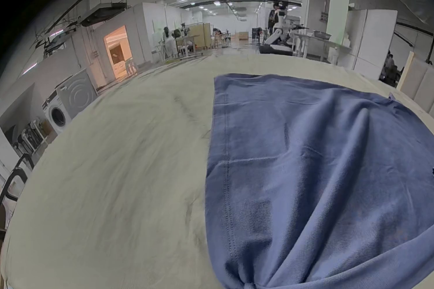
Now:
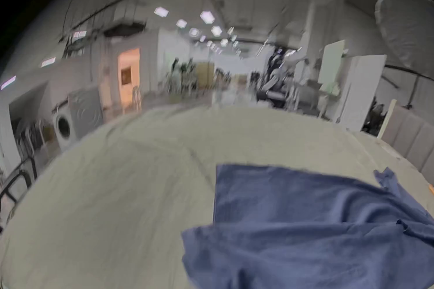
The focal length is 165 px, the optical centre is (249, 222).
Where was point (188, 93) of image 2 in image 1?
[186, 55]
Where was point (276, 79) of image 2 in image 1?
[279, 32]
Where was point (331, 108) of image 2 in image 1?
[342, 60]
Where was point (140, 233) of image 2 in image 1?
[109, 193]
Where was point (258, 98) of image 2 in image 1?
[262, 52]
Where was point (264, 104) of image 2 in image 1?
[267, 54]
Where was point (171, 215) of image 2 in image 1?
[143, 165]
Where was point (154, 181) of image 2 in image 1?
[130, 134]
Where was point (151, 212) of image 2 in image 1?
[123, 167]
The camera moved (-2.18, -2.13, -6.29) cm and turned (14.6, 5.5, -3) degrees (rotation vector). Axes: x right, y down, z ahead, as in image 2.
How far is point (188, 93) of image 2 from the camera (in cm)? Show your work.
In image 1: (186, 55)
Lens distortion: too large to triangulate
Estimated depth ≈ 398.6 cm
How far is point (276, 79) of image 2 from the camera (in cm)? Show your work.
In image 1: (279, 32)
Lens distortion: too large to triangulate
Estimated depth ≈ 279.6 cm
